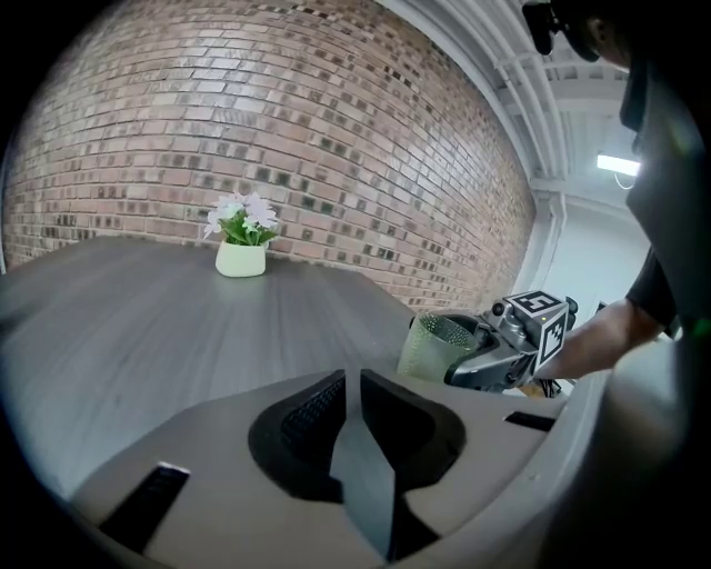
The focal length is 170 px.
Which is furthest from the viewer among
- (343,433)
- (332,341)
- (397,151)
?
(397,151)

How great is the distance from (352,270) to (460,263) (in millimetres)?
921

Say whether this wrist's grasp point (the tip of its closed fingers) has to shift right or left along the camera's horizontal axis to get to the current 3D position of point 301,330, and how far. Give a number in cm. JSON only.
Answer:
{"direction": "left", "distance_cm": 9.6}

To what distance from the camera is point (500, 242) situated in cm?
142.7

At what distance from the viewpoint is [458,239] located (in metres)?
1.063

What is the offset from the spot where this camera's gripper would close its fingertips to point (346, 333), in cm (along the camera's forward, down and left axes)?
(17.8, 3.7, 2.5)

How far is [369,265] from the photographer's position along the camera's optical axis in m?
0.824

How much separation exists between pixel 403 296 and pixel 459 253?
1.880 feet

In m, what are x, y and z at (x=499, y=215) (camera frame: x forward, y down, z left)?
(1.243, -0.644, -1.367)

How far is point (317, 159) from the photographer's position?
546 millimetres

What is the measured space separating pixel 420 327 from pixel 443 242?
1031 mm

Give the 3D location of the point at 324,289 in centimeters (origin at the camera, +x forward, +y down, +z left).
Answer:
(46.5, 1.9, 8.6)

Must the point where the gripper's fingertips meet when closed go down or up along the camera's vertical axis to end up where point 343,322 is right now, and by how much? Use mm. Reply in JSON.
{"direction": "down", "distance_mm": 26}

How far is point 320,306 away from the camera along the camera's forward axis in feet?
1.186

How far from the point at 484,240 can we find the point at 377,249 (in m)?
1.146

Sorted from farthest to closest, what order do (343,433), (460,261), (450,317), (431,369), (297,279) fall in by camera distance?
(460,261)
(297,279)
(450,317)
(431,369)
(343,433)

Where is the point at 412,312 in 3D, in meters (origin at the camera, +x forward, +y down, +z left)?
(0.484, 0.091, -0.171)

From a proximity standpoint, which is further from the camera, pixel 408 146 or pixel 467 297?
pixel 467 297

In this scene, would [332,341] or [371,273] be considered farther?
[371,273]

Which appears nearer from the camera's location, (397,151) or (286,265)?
(286,265)

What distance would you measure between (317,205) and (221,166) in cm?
38.3

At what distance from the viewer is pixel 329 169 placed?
57.9 centimetres

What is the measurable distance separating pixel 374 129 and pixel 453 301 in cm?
137.3

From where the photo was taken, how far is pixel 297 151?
506mm

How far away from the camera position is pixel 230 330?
0.201 metres

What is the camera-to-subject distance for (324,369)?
198 mm

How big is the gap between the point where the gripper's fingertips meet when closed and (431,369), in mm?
89
